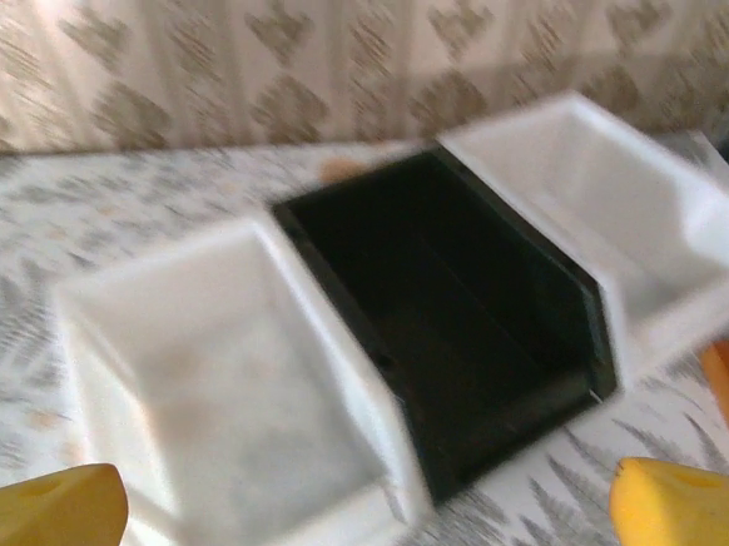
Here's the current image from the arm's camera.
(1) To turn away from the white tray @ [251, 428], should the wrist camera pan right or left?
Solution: Right.
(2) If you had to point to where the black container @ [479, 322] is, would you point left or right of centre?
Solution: Right.
